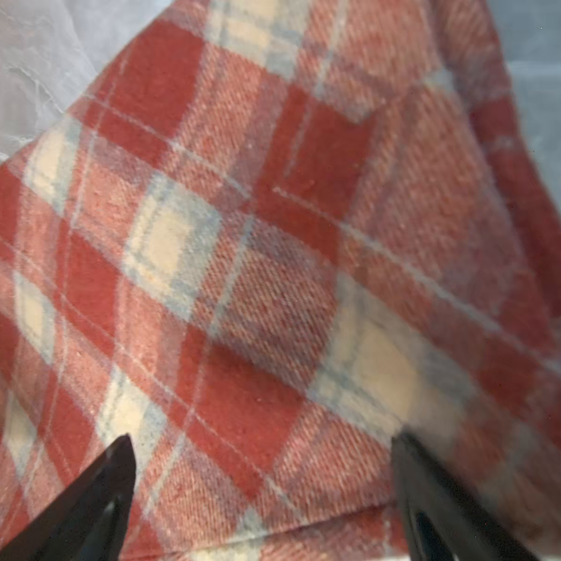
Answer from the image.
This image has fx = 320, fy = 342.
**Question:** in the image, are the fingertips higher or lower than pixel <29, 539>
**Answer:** higher

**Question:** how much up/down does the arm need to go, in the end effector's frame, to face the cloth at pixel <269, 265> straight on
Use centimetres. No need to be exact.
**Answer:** 4 centimeters up

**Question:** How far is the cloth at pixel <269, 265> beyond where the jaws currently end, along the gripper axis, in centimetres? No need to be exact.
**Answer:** 4 centimeters

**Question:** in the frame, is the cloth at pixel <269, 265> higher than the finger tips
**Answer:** yes

